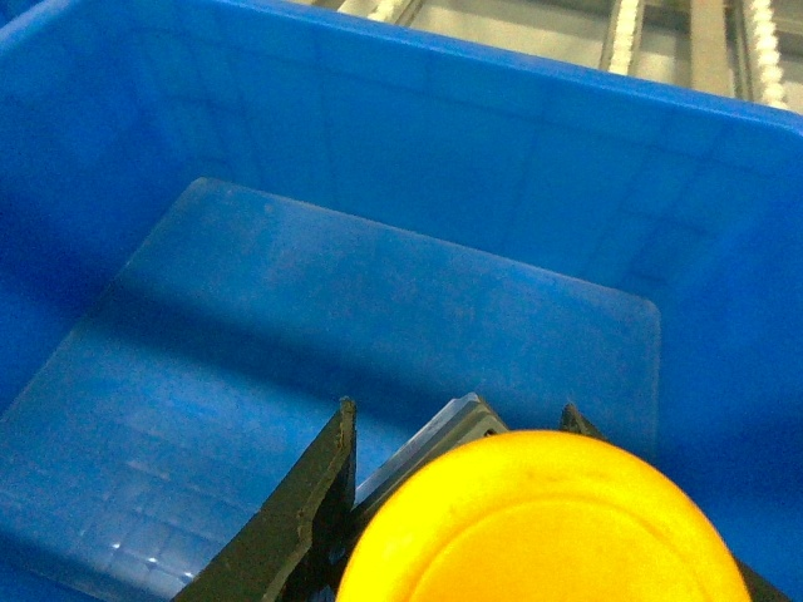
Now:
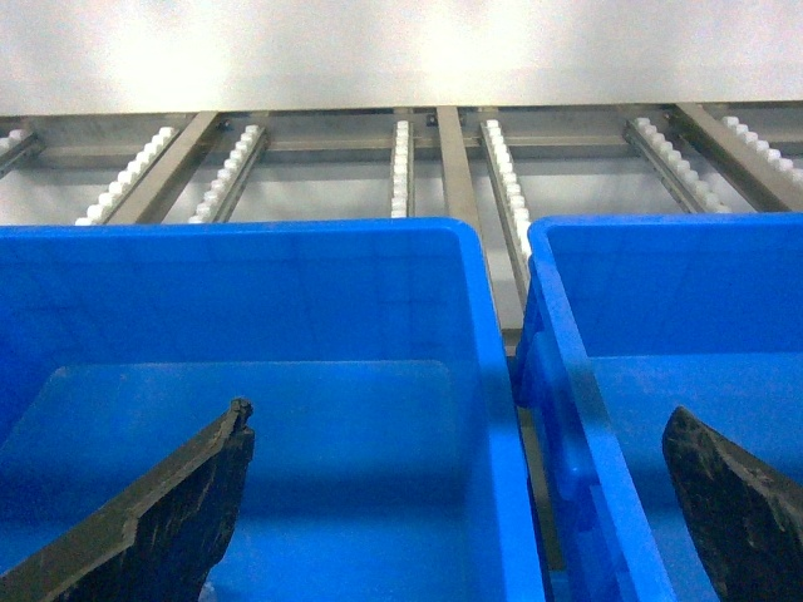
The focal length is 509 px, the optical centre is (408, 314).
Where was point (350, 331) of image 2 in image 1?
[559, 234]
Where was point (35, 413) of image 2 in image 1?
[169, 224]
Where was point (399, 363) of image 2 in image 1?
[598, 288]
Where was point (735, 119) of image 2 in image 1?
out of view
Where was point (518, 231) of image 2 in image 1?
hidden
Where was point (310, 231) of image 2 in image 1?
[584, 82]
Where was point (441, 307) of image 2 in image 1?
[702, 239]
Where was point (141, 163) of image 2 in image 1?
out of view
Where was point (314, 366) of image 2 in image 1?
[491, 262]
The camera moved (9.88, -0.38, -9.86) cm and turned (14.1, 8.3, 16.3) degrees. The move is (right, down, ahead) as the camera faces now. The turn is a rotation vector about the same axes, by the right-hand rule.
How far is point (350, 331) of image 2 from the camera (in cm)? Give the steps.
In image 1: (559, 234)
Lens distortion: small
Corrected for the turn = (559, 234) rotated by (-14.1, -8.3, -16.3) degrees = (471, 332)
Shift in x = 471 - 350 = 121 px
Pixels from centre = 471 - 408 = 63 px
Depth = (focal length × move right - pixels from centre × move ahead) / shift = (509 × 9.88 - 63 × (-9.86)) / 121 = (5028.92 - (-621.18)) / 121 = 5650.1 / 121 = 46.7 cm
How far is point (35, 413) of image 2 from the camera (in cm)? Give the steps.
In image 1: (169, 224)
Lens distortion: small
Corrected for the turn = (169, 224) rotated by (-14.1, -8.3, -16.3) degrees = (72, 435)
Shift in x = 72 - 35 = 37 px
Pixels from centre = 72 - 408 = -336 px
Depth = (focal length × move right - pixels from centre × move ahead) / shift = (509 × 9.88 - (-336) × (-9.86)) / 37 = (5028.92 - 3312.96) / 37 = 1715.96 / 37 = 46.4 cm
